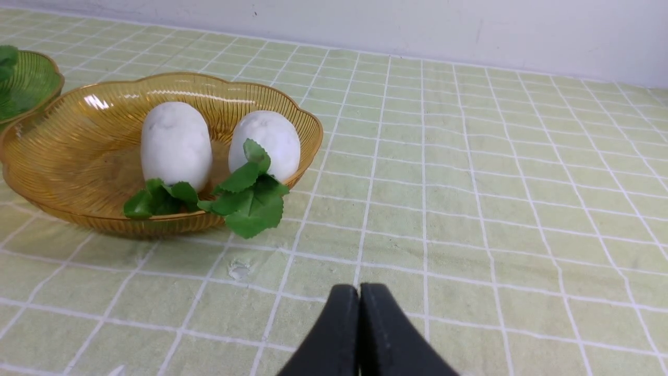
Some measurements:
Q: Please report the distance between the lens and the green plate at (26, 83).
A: Approximately 0.485m.
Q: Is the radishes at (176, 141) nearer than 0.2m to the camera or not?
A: no
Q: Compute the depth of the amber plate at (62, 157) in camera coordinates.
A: 0.412m, roughly.
